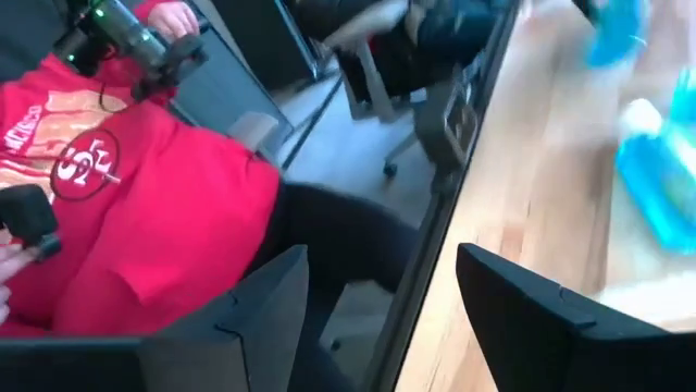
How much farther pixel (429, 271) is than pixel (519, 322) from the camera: 6.4 inches.
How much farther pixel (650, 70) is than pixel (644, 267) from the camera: 2.9 inches.
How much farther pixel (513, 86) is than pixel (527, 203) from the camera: 3.1 inches.
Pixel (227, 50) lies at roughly 74.7 inches from the camera.
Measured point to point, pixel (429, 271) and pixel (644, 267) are 4.5 inches apart.
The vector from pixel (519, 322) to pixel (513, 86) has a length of 11.3 inches.
